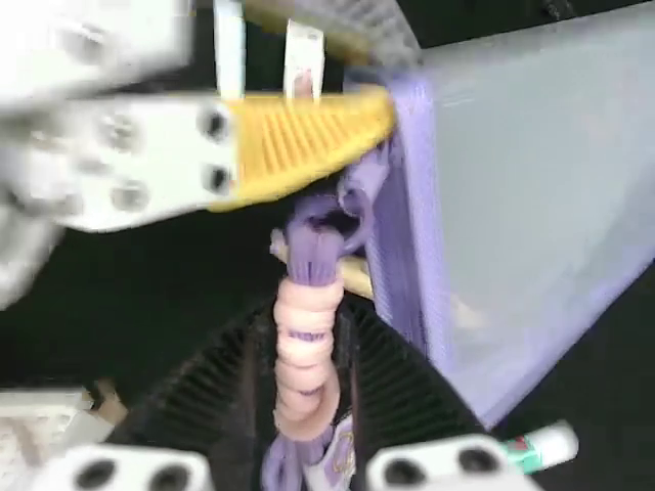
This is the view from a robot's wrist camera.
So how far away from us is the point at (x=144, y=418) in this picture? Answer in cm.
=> It's about 8.5 cm away.
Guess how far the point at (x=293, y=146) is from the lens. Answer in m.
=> The point at (x=293, y=146) sits about 0.107 m away.
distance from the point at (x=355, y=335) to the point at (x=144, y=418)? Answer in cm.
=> I'd say 5.1 cm.
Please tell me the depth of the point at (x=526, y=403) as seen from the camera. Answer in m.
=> That's 0.300 m.
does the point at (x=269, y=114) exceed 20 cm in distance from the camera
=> No.
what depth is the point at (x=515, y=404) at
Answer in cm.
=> 28.9 cm or so.
